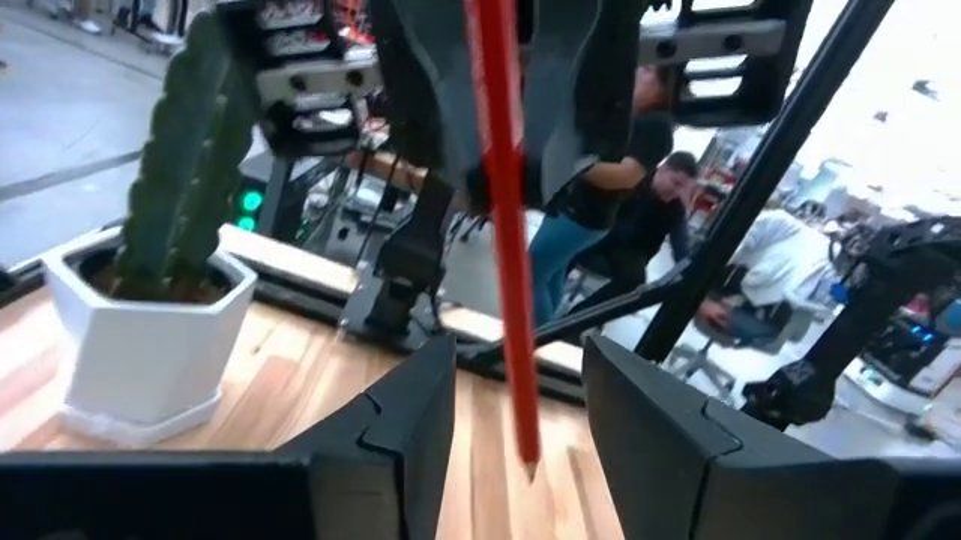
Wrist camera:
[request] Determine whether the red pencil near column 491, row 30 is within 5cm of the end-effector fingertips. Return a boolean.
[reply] false
